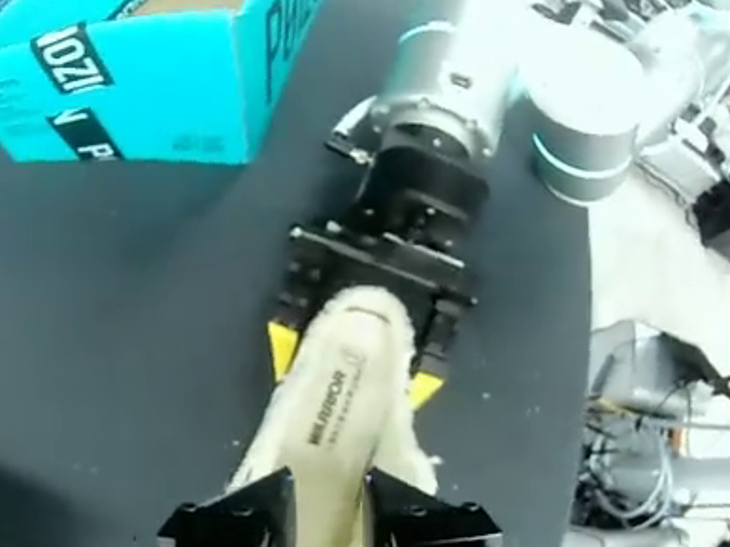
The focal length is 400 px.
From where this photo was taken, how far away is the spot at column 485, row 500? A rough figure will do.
26 cm
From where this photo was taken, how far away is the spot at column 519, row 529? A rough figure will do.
26 cm
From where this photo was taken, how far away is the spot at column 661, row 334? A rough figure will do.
87 cm
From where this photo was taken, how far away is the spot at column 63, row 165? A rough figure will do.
30 cm
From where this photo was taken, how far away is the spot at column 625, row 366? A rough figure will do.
84 cm
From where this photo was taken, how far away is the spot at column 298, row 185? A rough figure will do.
33 cm
